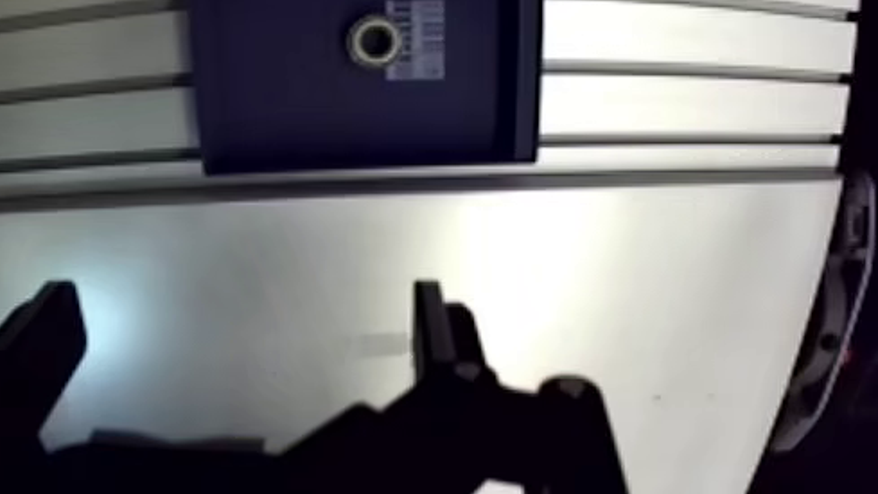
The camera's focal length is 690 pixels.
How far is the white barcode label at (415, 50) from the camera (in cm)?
43.7
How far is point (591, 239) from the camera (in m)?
0.470
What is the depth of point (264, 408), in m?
0.520
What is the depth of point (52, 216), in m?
0.446
